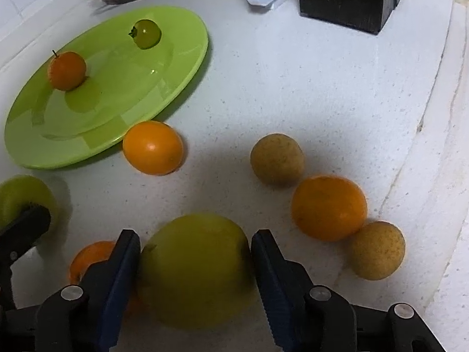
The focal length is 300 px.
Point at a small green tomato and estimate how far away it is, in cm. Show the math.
Pixel: (146, 33)
Endpoints: (133, 42), (157, 25)
Apparent size = √((157 - 133)² + (42 - 25)²) = 29 px
True size ≈ 2.8 cm
Depth = focal length · true size / apparent size = 300 · 2.8 / 29 = 29.0 cm
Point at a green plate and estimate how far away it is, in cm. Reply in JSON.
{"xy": [32, 138], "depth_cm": 24.1}
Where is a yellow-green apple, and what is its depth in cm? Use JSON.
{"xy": [198, 271], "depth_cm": 10.2}
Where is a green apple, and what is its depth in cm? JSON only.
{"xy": [18, 196], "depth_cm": 16.1}
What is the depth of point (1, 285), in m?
0.11
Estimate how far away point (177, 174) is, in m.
0.18
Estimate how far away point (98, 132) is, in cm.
21.7
